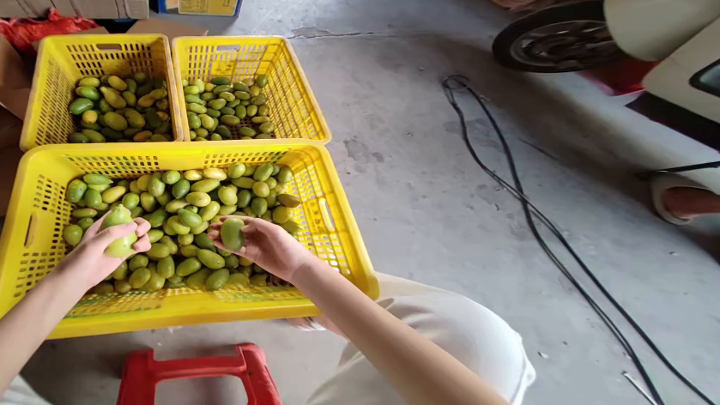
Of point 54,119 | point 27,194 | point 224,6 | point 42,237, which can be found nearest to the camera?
point 27,194

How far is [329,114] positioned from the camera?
1034mm

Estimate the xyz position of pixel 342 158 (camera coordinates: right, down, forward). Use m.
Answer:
(-0.037, -0.192, 0.995)

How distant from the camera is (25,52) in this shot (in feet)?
1.370

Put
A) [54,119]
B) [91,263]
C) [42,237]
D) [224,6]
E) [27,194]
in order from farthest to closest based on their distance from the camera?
[224,6] → [54,119] → [42,237] → [27,194] → [91,263]

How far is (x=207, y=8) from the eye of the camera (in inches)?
33.85

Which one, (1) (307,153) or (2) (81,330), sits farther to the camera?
(1) (307,153)

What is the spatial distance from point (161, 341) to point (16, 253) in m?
0.455

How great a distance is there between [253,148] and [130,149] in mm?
270

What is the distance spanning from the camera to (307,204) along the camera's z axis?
0.673m

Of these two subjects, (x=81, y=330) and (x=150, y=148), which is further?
(x=150, y=148)

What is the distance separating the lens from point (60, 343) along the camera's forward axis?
46.3cm

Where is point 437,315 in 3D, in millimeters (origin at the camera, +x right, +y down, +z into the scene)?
(67, 157, 413)

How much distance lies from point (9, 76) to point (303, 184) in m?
0.978

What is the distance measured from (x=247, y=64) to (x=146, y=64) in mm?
336

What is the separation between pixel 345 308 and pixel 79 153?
55.0 centimetres

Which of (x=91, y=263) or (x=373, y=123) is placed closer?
(x=91, y=263)

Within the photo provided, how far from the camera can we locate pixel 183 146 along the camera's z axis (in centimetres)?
47.2

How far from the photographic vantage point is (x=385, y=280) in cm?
58.4

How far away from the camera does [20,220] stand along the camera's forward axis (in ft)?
0.879

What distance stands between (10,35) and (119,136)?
622mm

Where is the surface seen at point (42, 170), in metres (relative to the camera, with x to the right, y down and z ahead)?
(-0.564, -0.061, 0.308)

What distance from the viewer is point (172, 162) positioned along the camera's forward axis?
50.3cm
